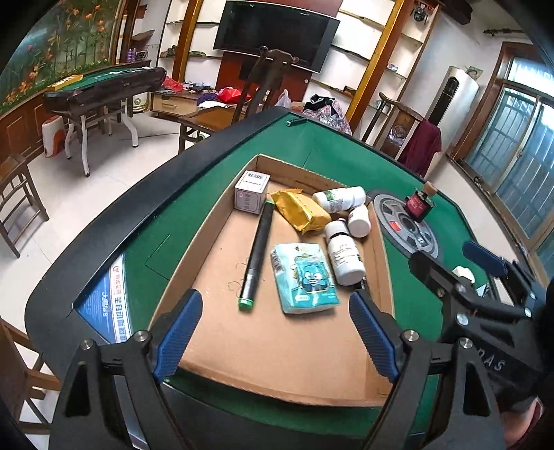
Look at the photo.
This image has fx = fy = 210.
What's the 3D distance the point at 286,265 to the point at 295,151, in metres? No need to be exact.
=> approx 0.33 metres
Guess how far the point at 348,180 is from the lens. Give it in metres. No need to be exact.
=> The point at 348,180 sits about 0.43 metres away.
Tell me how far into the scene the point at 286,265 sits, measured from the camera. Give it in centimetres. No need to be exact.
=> About 20 centimetres from the camera.
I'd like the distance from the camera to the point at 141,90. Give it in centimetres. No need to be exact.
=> Estimated at 106 centimetres.
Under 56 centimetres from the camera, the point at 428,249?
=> Yes.
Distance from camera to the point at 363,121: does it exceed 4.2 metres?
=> No.
